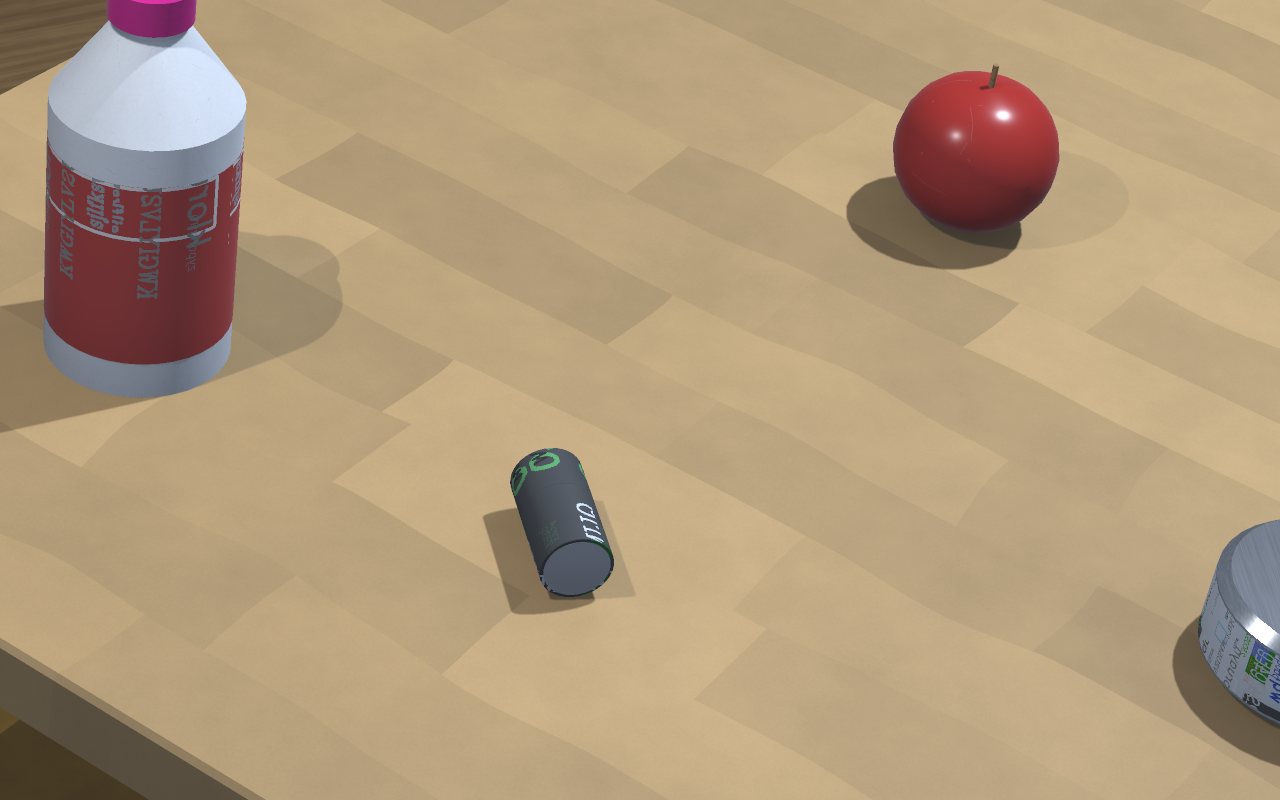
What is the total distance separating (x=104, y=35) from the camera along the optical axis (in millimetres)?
1023

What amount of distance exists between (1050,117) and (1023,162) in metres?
0.030

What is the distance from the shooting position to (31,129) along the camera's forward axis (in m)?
1.210

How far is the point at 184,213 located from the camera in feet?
3.404

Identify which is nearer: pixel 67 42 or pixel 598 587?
pixel 598 587

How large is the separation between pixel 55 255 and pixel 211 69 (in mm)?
90

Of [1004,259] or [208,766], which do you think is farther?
[1004,259]

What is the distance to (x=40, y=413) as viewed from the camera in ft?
3.495

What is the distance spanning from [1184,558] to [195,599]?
356 mm

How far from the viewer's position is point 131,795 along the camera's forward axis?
2.227m

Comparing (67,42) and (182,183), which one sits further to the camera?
(67,42)

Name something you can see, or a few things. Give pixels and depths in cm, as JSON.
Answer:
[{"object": "battery", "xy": [561, 522], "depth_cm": 101.6}]

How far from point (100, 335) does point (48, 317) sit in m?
0.028

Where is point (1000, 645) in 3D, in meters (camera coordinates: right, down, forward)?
(0.124, 0.085, 1.034)

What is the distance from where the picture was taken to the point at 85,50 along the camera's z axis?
1030 millimetres

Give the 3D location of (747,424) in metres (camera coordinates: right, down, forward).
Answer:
(0.040, 0.009, 1.116)

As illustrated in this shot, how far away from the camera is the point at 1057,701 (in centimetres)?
101.5

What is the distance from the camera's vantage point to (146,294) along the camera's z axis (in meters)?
1.053
